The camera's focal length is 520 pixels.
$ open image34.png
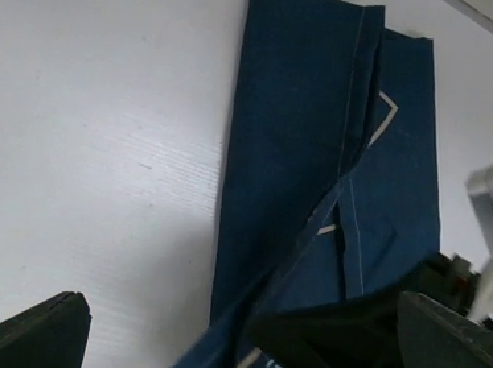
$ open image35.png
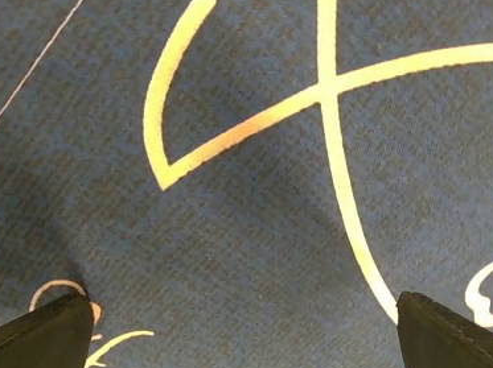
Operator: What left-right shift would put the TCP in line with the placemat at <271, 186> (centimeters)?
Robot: The TCP must translate sideways to align with the placemat at <271, 186>, by 0.9 cm right.
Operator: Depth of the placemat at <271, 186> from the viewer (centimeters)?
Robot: In this image, the depth of the placemat at <271, 186> is roughly 14.5 cm.
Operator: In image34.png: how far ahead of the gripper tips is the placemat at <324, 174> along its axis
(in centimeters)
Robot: Along the gripper's pointing direction, the placemat at <324, 174> lies ahead of the fingertips by 25.4 cm.
